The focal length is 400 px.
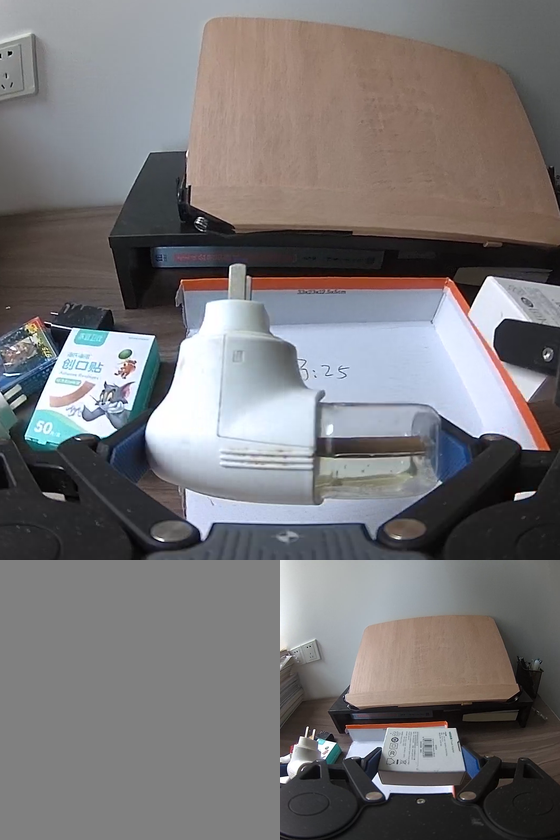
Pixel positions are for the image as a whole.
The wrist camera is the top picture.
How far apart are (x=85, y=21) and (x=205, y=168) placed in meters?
0.278

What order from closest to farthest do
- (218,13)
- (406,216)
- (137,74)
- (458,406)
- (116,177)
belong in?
(458,406)
(406,216)
(218,13)
(137,74)
(116,177)

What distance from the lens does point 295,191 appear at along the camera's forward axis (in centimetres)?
30.4

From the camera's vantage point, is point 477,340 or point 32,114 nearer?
point 477,340

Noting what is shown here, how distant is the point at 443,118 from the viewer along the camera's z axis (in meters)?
0.368

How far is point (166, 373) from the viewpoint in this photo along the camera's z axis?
0.286 meters

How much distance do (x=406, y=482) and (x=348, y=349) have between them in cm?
21.7

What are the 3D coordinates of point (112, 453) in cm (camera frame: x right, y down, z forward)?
(-4.5, 4.5, 9.2)

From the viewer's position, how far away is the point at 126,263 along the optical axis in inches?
12.14

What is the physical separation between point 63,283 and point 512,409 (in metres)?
0.414

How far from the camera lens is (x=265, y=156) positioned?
32.5 centimetres

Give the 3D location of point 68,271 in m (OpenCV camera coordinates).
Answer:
(-0.221, -0.013, 0.374)

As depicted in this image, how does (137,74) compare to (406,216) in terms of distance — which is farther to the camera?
(137,74)

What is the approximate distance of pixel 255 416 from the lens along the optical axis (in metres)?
0.104

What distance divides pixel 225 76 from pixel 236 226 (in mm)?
173

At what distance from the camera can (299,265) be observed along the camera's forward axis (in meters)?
0.401

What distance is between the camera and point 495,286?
162 millimetres
